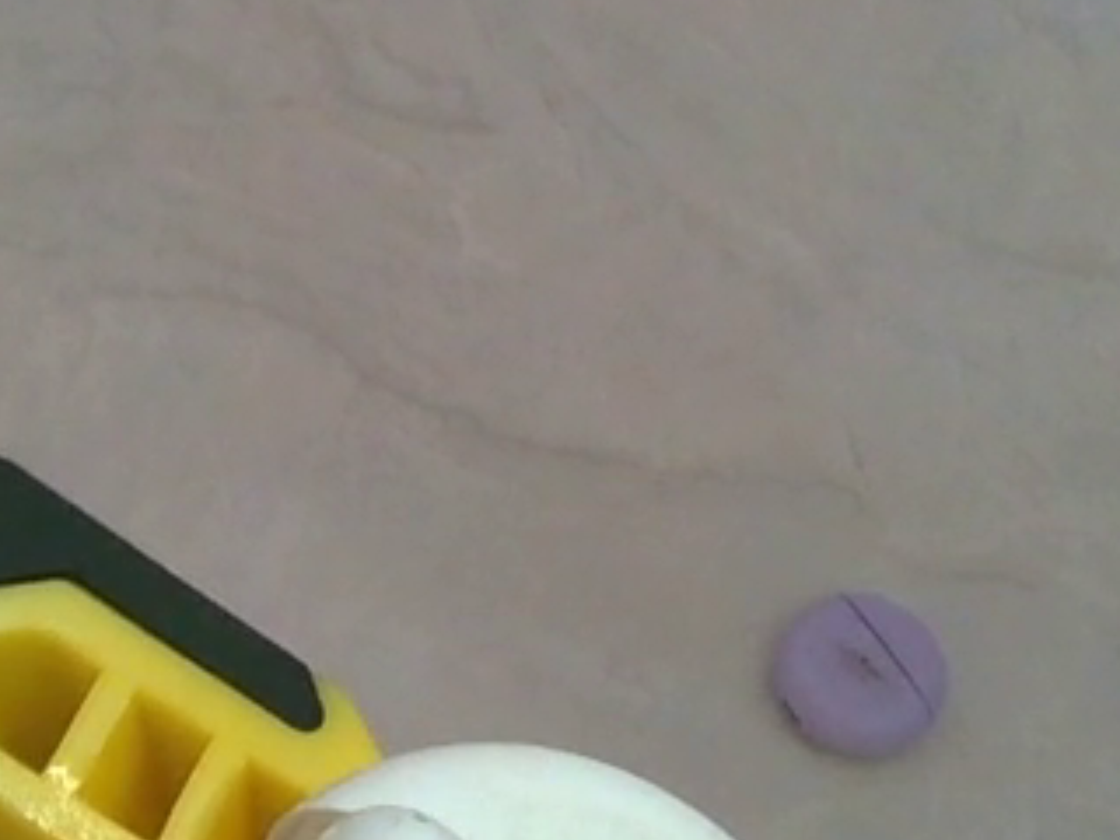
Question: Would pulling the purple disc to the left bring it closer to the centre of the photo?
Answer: yes

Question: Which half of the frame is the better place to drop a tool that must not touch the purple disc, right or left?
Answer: left

